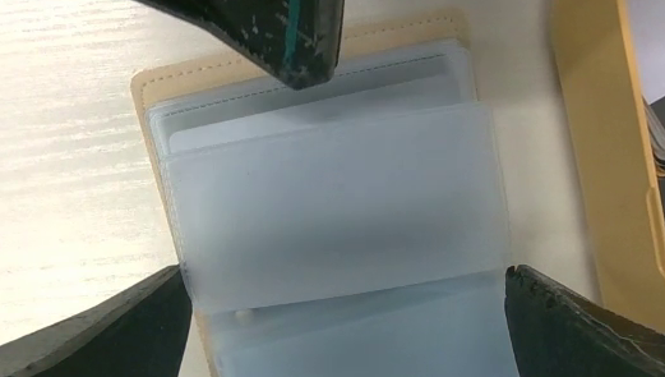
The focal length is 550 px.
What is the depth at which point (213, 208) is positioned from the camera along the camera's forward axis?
15.5 centimetres

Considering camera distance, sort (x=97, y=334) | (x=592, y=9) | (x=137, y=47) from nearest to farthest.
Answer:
(x=97, y=334) → (x=592, y=9) → (x=137, y=47)

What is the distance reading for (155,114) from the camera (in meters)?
0.168

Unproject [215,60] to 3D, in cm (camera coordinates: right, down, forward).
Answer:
(-3.5, -3.8, 16.9)

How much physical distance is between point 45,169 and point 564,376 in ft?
0.497

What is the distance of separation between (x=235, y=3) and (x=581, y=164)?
12.0 cm

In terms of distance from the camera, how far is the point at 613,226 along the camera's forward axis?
0.162 meters

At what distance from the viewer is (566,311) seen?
0.346 ft

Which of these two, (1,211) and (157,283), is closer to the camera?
(157,283)

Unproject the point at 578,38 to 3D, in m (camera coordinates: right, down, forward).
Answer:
(0.070, -0.042, 0.156)

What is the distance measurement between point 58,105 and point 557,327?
148mm

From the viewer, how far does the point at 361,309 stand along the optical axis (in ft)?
0.544

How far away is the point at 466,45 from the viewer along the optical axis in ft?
0.576

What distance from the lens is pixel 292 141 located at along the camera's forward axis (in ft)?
0.517

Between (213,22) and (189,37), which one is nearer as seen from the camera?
(213,22)

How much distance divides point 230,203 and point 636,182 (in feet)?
0.363

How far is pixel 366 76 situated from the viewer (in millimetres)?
168
